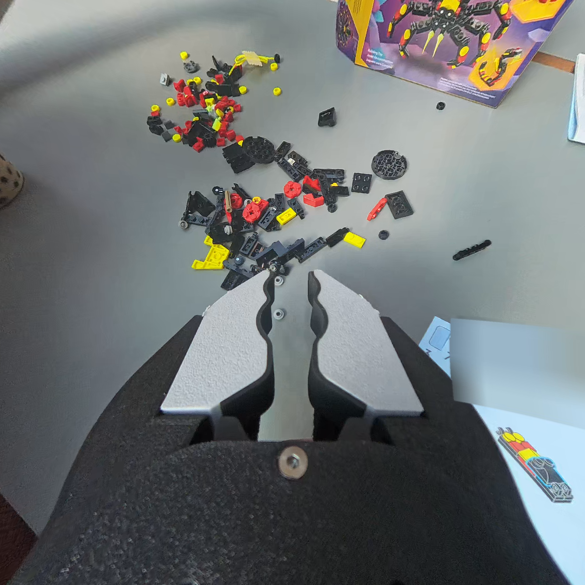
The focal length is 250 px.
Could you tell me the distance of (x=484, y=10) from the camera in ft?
0.65

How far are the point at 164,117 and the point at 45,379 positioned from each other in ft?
0.89

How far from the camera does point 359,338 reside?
84 mm

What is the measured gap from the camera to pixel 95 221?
0.741 ft

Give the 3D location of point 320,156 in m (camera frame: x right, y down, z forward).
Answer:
(0.028, -0.132, 0.238)

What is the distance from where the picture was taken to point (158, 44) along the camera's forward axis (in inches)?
11.99

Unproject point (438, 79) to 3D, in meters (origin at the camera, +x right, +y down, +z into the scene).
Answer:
(0.148, -0.216, 0.248)

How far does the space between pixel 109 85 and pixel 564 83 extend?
1.619 ft

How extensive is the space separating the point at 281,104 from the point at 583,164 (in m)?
0.29

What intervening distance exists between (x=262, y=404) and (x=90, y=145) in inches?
12.98

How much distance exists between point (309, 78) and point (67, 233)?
294mm

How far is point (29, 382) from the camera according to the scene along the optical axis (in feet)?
0.60

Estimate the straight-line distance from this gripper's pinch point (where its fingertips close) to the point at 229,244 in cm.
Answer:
9.2

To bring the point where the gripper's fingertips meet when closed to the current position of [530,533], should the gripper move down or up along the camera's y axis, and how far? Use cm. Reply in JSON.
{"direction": "down", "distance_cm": 5.3}

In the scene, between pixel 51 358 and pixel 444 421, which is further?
pixel 51 358

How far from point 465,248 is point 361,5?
0.26 m

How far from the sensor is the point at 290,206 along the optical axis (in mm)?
219

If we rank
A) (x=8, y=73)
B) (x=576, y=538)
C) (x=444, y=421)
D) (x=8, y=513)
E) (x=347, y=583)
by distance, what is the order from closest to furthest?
1. (x=347, y=583)
2. (x=444, y=421)
3. (x=576, y=538)
4. (x=8, y=513)
5. (x=8, y=73)

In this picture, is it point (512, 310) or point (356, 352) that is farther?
point (512, 310)

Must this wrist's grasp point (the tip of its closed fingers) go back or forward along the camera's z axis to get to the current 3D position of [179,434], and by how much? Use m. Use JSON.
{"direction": "back", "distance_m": 0.086}

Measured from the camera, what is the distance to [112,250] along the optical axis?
0.706 ft

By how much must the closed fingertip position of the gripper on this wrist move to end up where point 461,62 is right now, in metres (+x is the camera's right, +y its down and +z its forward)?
(0.158, -0.205, 0.086)

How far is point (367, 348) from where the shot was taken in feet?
0.26

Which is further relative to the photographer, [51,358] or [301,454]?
[51,358]

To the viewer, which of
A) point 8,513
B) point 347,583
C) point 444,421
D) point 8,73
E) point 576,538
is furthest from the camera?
point 8,73

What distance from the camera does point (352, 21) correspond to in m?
0.25

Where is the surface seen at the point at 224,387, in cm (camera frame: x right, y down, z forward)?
(-1.9, 2.6, 6.7)
